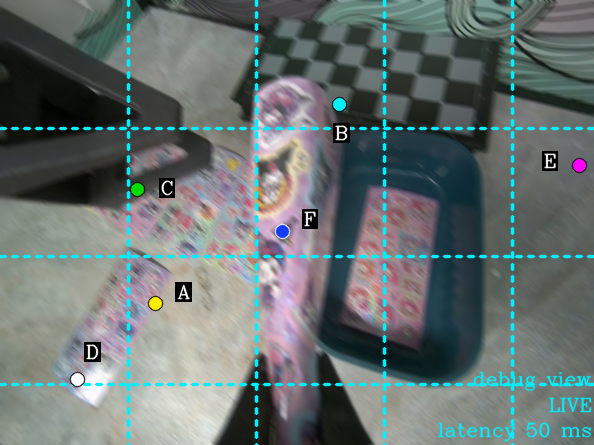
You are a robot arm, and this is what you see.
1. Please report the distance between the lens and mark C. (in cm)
15.5
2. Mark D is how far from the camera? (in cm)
31.7
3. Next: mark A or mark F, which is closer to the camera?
mark F
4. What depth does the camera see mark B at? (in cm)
35.7
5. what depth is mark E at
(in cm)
33.9
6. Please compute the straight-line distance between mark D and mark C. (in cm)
32.2
